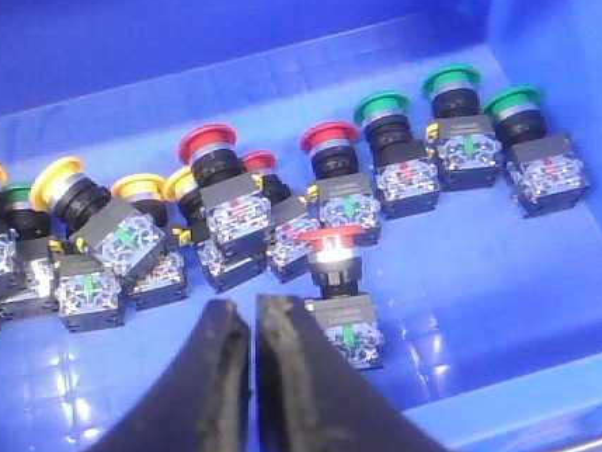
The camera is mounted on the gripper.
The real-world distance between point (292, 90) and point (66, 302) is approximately 22 cm.
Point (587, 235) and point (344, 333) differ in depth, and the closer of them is point (344, 333).
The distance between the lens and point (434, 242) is 43 cm.
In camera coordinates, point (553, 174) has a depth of 42 cm.
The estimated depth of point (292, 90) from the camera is 49 cm.
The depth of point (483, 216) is 44 cm.
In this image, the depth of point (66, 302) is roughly 39 cm.
